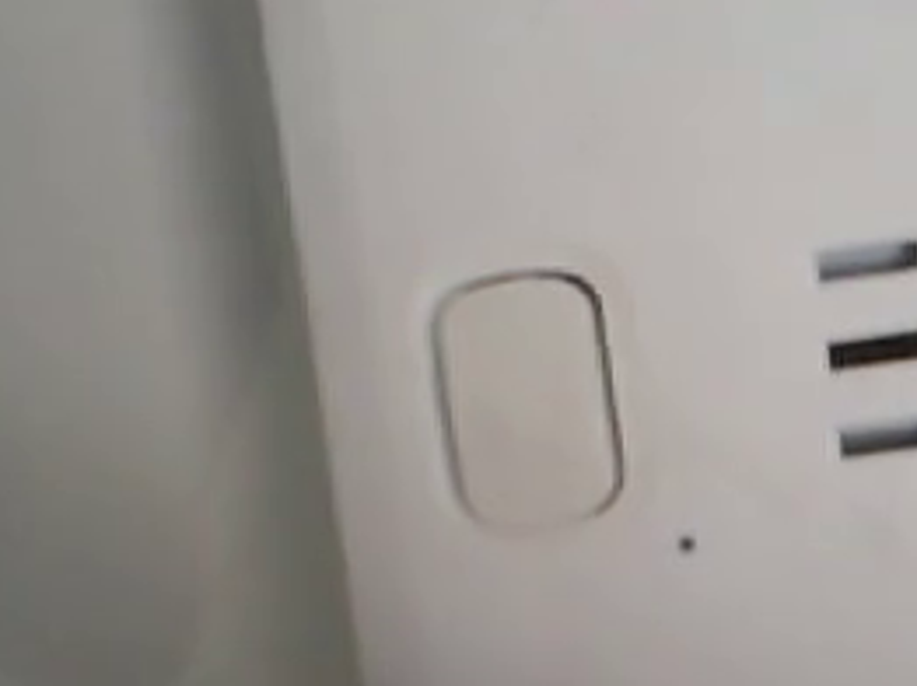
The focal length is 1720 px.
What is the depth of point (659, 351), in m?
0.121
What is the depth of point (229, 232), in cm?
13.7
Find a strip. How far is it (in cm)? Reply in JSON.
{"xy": [880, 579], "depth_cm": 12.2}
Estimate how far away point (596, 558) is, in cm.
12.2
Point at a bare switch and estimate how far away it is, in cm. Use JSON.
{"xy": [530, 400], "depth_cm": 12.1}
